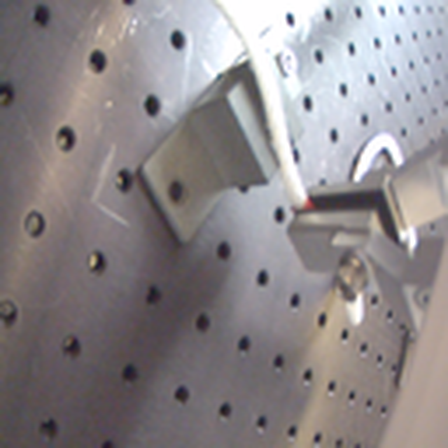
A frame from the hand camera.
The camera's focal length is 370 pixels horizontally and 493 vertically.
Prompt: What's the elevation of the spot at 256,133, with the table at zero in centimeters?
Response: 2.9 centimeters

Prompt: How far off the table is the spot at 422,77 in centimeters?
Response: 0.0 centimeters

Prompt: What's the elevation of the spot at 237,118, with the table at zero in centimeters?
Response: 2.9 centimeters

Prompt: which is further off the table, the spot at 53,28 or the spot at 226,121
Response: the spot at 226,121

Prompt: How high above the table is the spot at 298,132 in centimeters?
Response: 2.9 centimeters

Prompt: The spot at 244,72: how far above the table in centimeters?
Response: 1.5 centimeters

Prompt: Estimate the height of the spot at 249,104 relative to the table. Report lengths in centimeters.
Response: 2.9 centimeters

